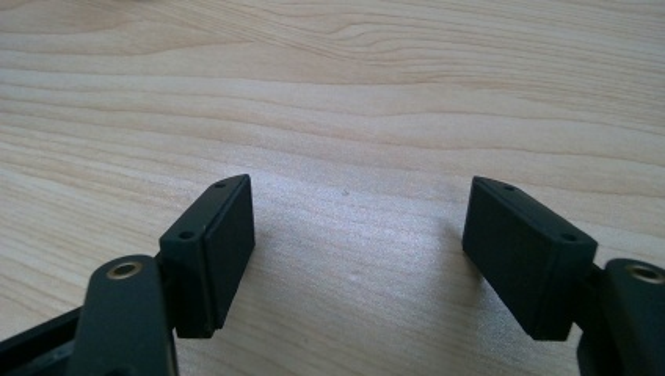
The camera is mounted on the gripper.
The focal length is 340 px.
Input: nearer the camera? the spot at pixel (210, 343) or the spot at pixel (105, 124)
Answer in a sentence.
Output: That's the spot at pixel (210, 343).
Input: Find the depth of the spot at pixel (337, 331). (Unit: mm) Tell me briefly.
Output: About 92 millimetres.
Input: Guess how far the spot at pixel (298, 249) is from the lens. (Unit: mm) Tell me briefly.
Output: Close to 103 millimetres.
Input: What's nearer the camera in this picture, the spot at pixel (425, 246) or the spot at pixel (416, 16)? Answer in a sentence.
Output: The spot at pixel (425, 246) is the nearer one.
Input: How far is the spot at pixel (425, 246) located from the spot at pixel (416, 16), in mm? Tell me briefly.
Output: Around 112 millimetres, point to point.
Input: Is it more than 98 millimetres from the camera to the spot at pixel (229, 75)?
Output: Yes
